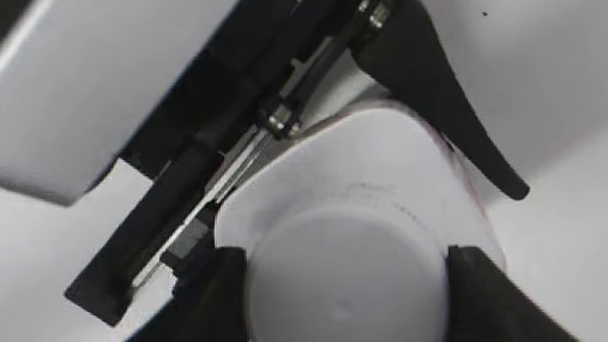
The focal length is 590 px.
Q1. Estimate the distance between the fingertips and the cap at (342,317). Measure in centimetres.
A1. My estimate: 1.7 cm.

